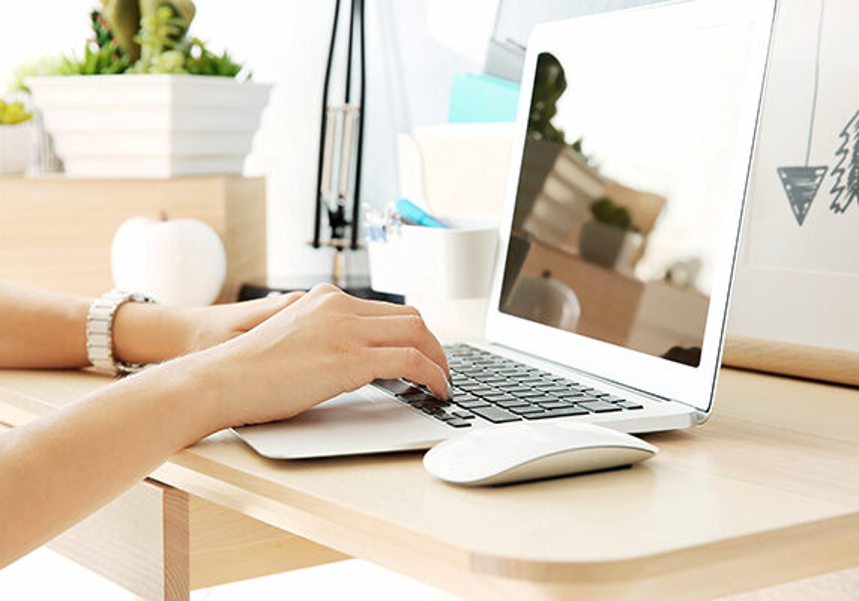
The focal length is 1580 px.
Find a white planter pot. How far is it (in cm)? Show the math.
Pixel: (150, 123)
Edge pixels: (45, 120), (259, 123)
Size in the image = √((259 - 45)² + (123 - 120)²) = 214 px
True size ≈ 19.5 cm
Distance = focal length · true size / size in the image = 1580 · 19.5 / 214 = 144.0 cm
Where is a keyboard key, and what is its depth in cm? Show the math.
Pixel: (557, 413)
Edge pixels: (526, 416), (584, 410)
Size in the image = √((584 - 526)² + (416 - 410)²) = 58 px
True size ≈ 3.0 cm
Distance = focal length · true size / size in the image = 1580 · 3.0 / 58 = 81.7 cm
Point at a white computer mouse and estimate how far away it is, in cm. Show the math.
Pixel: (532, 451)
Edge pixels: (424, 460), (652, 445)
Size in the image = √((652 - 424)² + (460 - 445)²) = 228 px
True size ≈ 10.4 cm
Distance = focal length · true size / size in the image = 1580 · 10.4 / 228 = 72.1 cm
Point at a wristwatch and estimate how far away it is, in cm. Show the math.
Pixel: (105, 332)
Edge pixels: (105, 373), (113, 290)
Size in the image = √((113 - 105)² + (373 - 290)²) = 83 px
True size ≈ 5.0 cm
Distance = focal length · true size / size in the image = 1580 · 5.0 / 83 = 95.2 cm
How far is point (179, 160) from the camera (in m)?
1.463
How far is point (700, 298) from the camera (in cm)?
84.8
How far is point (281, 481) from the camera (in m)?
0.722
